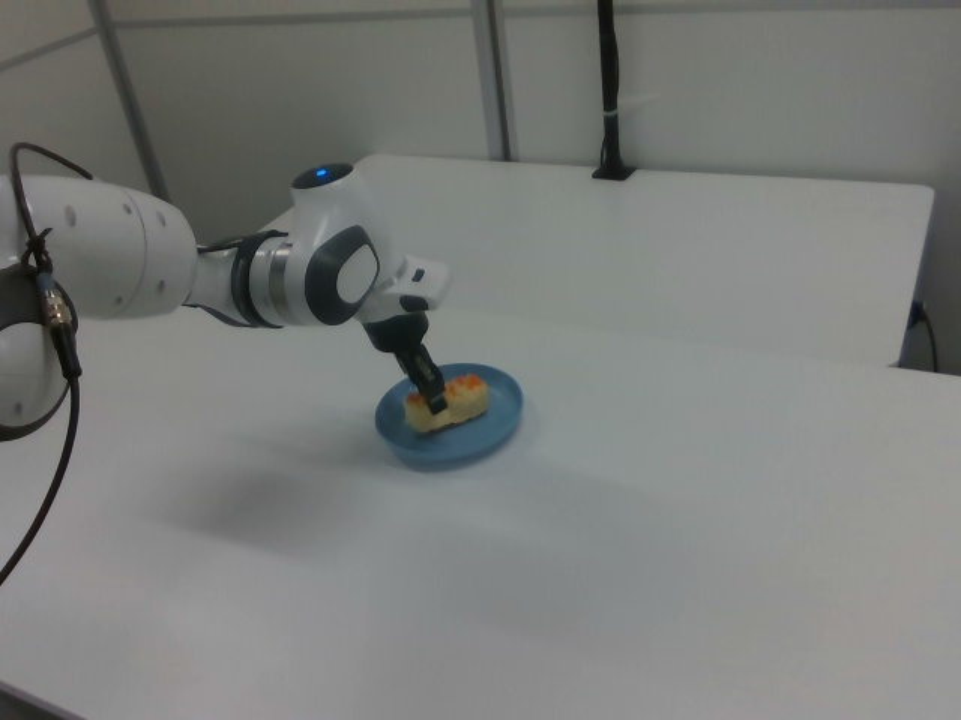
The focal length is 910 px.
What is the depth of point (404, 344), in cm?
108.0
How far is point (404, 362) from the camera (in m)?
1.11
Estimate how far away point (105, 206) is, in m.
0.69
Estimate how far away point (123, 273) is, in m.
0.70
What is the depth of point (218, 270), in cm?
95.2
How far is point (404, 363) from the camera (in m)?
1.11
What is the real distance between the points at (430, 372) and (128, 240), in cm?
45.8
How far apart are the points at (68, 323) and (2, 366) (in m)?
0.07
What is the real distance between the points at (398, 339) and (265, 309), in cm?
18.1
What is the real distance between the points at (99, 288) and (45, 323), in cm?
9.9
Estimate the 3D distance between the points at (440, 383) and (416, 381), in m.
0.04
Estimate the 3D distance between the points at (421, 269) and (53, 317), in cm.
49.2
